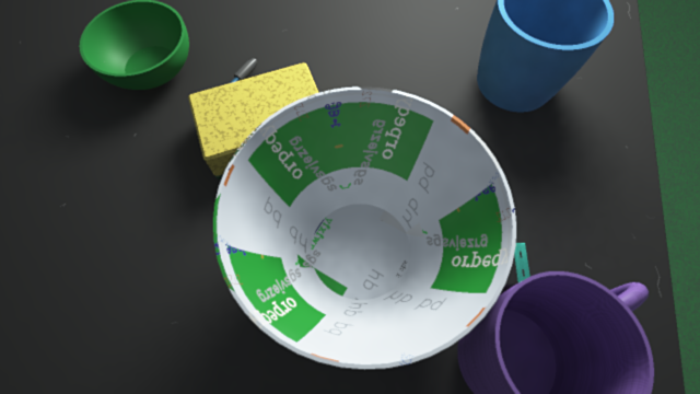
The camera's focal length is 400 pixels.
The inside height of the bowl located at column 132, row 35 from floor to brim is 3.7 centimeters.
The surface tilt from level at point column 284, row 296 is 59°.
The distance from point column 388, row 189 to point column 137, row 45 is 29.1 centimeters.
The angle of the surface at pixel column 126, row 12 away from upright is 6°.
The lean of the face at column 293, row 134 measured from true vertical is 22°.
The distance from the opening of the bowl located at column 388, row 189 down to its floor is 8.5 centimeters.
